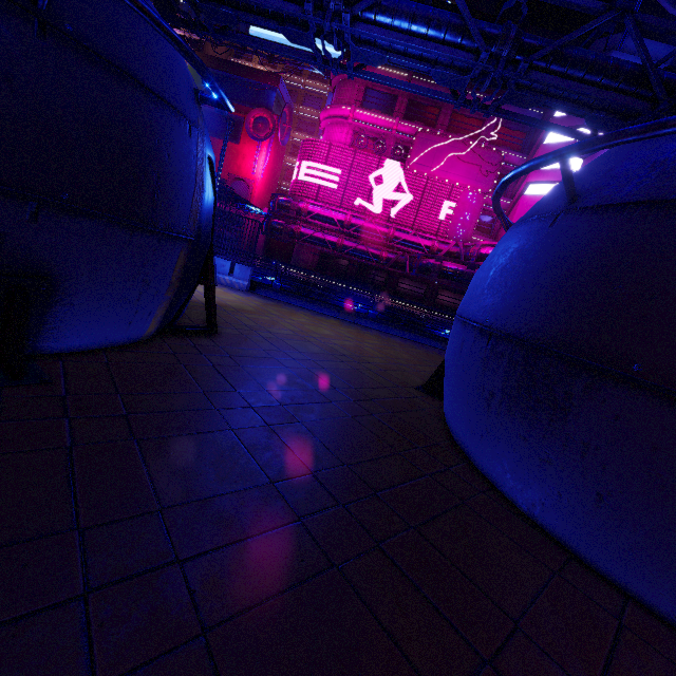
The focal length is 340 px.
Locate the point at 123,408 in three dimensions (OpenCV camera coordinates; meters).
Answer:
(-2.12, 0.69, 3.34)

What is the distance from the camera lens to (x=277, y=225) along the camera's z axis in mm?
38500

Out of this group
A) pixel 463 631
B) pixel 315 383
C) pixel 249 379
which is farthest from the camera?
pixel 315 383

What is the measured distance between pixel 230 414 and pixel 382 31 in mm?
11292

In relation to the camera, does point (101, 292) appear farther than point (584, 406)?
Yes

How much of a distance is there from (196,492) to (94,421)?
49.7 inches

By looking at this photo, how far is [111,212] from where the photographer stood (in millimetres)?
3656

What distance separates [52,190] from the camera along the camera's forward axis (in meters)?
3.18

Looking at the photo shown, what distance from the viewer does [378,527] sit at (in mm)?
2748

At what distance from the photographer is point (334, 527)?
2.61 meters

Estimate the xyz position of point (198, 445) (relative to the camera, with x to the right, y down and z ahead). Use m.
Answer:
(-1.29, 0.99, 3.11)

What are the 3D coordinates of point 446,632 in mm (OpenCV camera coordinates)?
(655, 1780, 2045)

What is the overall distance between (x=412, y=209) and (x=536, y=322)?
37.9 m

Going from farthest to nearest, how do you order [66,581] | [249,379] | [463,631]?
[249,379] → [463,631] → [66,581]

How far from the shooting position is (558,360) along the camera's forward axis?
3150 millimetres

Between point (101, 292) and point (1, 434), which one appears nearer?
point (1, 434)

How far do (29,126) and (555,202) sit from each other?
5496mm

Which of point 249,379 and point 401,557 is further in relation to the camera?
point 249,379

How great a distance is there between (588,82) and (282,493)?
1318 centimetres

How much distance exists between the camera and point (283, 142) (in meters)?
48.4

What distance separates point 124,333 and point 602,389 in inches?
216

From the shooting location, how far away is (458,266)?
2958cm

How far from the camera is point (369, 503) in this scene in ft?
9.88
